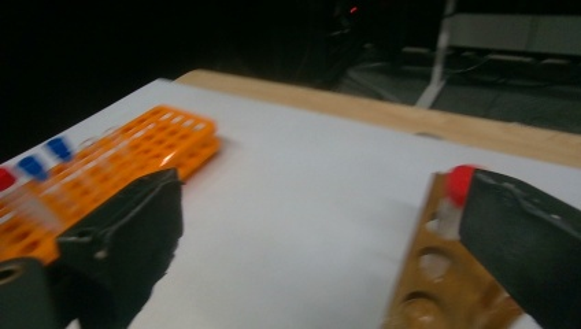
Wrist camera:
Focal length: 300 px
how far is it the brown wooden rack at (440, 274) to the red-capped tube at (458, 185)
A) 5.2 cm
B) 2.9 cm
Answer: A
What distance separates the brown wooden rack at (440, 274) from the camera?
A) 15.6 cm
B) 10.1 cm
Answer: A
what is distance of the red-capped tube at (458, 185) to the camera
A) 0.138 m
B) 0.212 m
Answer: A
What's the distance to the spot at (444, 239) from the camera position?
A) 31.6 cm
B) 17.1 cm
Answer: B
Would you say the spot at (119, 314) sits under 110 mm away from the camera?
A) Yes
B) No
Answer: A
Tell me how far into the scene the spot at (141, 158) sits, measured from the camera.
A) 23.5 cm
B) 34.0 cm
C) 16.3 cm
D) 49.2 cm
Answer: B
